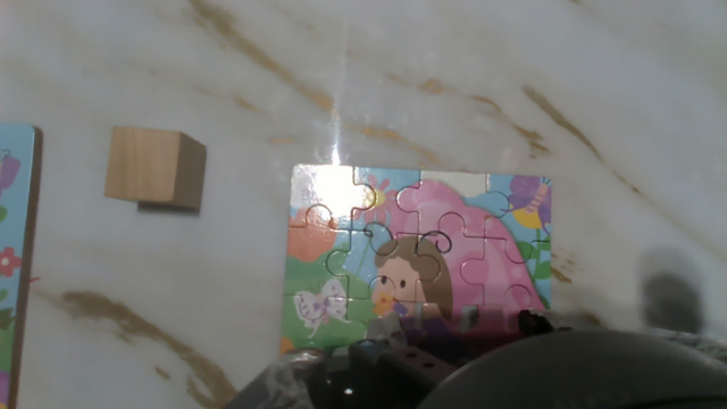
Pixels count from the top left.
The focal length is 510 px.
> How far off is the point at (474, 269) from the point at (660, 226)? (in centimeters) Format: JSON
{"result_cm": 8.8}
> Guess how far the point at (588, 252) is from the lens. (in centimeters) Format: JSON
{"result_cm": 23.6}
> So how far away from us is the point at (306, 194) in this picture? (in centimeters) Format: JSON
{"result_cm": 23.8}
